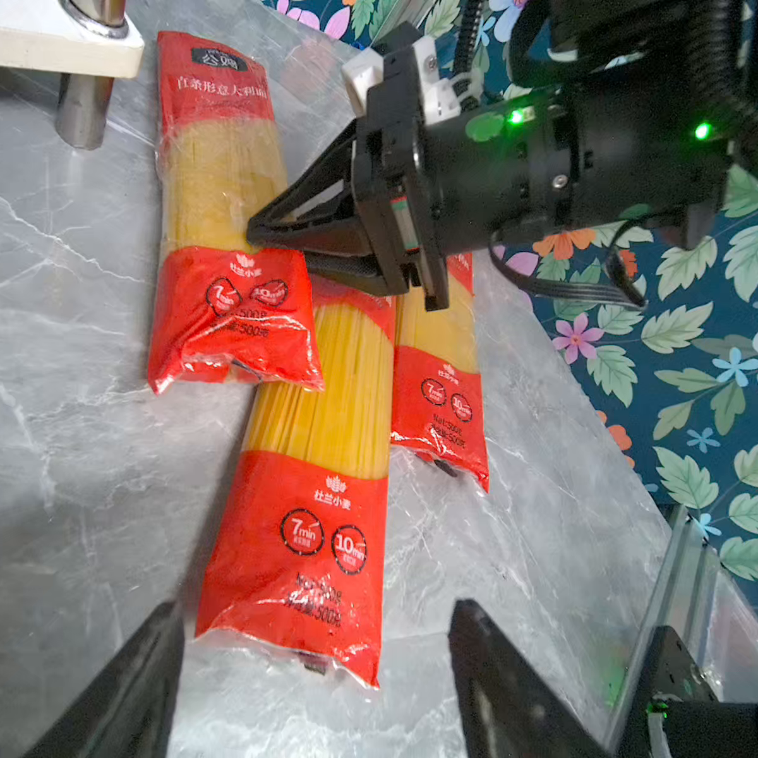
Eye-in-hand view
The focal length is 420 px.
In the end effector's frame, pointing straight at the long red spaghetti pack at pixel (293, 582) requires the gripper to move down.
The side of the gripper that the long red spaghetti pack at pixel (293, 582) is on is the left.
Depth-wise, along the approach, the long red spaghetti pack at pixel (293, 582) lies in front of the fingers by 6.5 cm.
